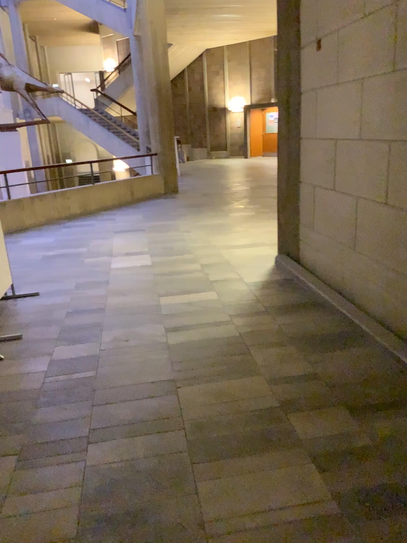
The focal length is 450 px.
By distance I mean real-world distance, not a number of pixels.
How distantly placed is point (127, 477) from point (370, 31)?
2960 mm

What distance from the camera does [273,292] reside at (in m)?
3.79

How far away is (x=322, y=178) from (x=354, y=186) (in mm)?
564

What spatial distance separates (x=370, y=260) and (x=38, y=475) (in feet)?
8.13

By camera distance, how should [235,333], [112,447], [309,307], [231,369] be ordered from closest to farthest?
[112,447]
[231,369]
[235,333]
[309,307]

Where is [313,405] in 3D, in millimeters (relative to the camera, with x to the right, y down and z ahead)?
(557, 699, 2262)

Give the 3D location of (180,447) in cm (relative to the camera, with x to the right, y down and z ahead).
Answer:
(-10, 82, 203)

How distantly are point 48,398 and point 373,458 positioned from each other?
65.0 inches

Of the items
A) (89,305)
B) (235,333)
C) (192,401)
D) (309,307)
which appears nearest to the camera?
(192,401)

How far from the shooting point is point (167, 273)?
446 cm

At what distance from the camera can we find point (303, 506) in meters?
1.67

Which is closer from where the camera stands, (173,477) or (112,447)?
(173,477)

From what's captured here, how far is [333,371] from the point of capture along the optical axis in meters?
2.56

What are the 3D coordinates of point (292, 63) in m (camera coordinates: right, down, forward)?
(0.83, -1.85, 4.14)

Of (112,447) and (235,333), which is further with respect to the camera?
(235,333)

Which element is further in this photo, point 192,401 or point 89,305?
point 89,305

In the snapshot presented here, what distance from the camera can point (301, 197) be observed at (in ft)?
14.3

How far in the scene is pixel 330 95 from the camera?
356cm

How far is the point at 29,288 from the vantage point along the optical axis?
13.9 feet

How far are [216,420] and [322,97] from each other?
9.12 feet

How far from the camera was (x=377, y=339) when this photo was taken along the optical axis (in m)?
2.85

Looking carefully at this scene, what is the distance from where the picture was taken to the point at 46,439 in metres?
2.13

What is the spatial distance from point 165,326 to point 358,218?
5.33 feet
